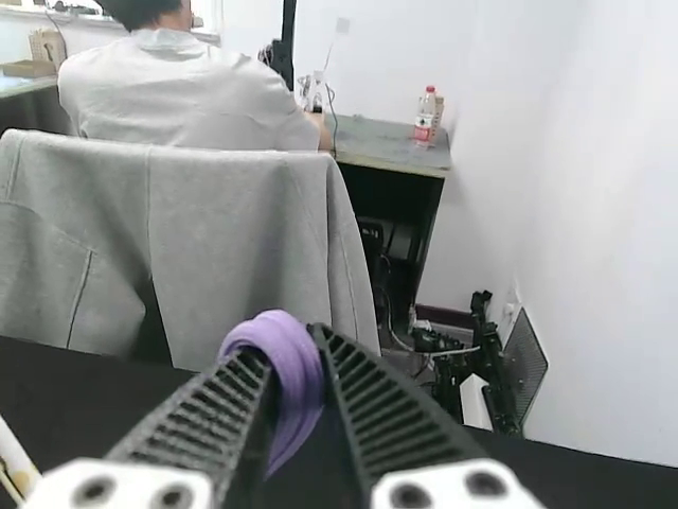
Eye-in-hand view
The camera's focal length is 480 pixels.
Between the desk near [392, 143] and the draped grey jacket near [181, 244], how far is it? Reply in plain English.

~1.30 m

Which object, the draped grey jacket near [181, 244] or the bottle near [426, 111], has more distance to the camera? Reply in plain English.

The bottle is further away.

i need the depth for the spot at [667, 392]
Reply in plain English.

0.76 m, roughly.

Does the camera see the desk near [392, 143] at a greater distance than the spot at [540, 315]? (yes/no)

yes

